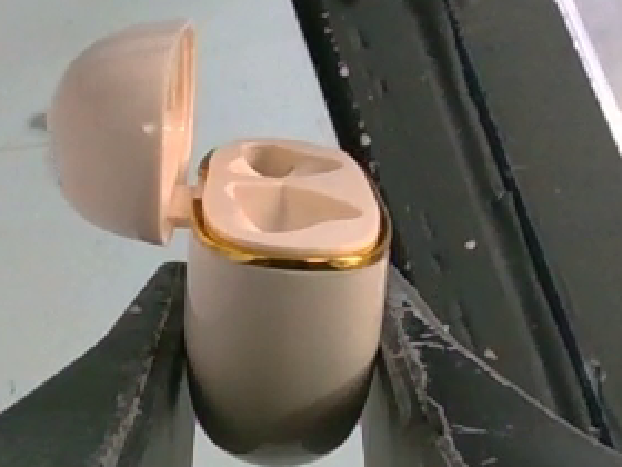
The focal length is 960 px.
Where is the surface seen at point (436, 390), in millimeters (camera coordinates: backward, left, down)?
(-94, -12, 15)

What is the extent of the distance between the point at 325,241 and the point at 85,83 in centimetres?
3.0

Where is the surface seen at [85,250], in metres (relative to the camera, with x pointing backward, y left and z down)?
(-0.352, 0.083, 0.006)

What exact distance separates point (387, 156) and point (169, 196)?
30.1 cm

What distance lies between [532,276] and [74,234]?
18.5cm

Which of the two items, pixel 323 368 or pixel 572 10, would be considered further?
pixel 572 10

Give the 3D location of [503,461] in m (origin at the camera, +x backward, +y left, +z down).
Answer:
(-0.077, -0.015, 0.018)

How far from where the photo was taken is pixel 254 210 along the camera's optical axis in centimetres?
10.3

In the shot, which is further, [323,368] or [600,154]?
[600,154]

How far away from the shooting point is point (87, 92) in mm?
97

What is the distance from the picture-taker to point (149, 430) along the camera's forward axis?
0.087 m

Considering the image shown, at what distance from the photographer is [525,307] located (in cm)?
39.4

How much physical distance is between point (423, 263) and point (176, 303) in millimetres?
274

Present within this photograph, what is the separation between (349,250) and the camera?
101mm

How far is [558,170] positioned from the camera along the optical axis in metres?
0.416

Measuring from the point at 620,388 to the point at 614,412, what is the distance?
11 mm

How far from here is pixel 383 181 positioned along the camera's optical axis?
0.394 m

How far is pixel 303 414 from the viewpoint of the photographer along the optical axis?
3.57 inches

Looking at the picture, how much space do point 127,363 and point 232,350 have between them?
0.49 inches

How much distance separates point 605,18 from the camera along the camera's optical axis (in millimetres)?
454
